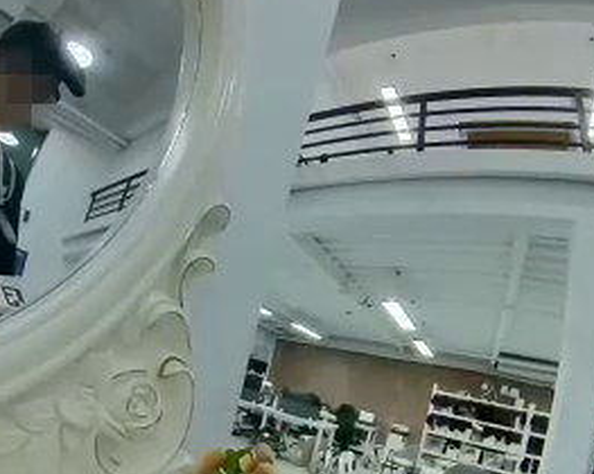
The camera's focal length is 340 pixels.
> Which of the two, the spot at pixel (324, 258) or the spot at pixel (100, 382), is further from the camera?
the spot at pixel (324, 258)
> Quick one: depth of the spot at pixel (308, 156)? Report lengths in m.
about 3.66 m
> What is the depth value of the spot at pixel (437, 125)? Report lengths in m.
about 3.16 m
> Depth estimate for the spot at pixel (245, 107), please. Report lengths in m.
about 0.46 m
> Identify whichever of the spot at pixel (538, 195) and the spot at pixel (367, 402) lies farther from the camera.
the spot at pixel (367, 402)
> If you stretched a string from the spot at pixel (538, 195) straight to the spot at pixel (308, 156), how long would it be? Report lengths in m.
about 2.16 m
